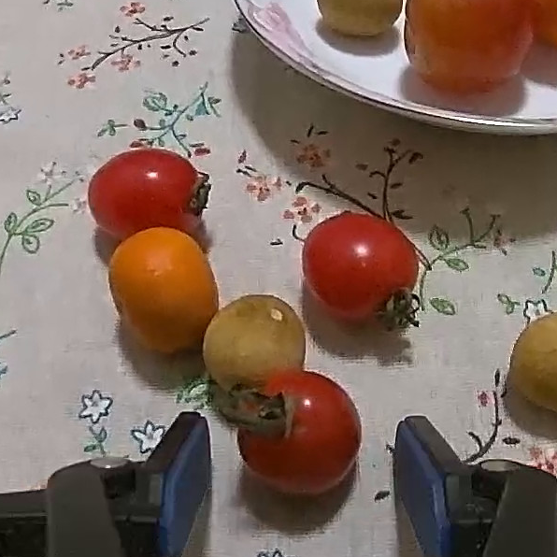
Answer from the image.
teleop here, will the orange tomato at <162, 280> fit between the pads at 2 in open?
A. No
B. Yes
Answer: B
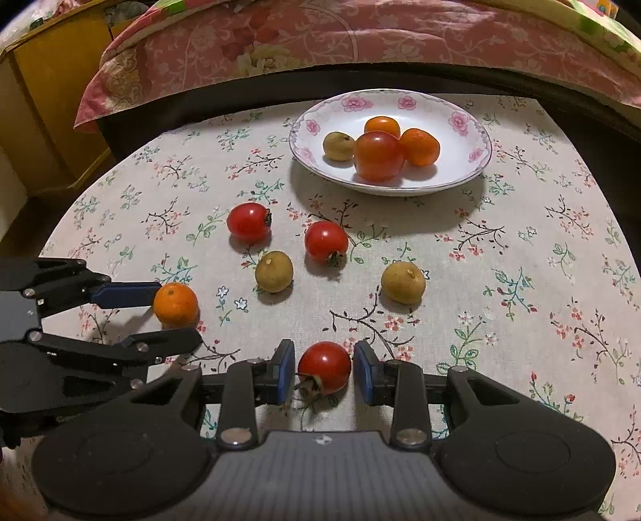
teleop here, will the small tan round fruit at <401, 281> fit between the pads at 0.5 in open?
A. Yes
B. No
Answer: B
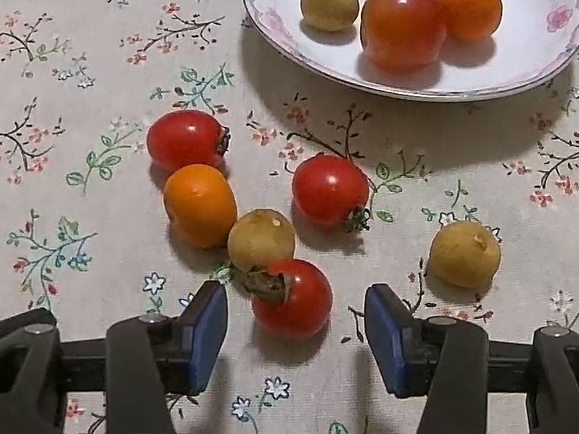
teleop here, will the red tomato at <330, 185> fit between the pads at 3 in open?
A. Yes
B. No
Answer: A
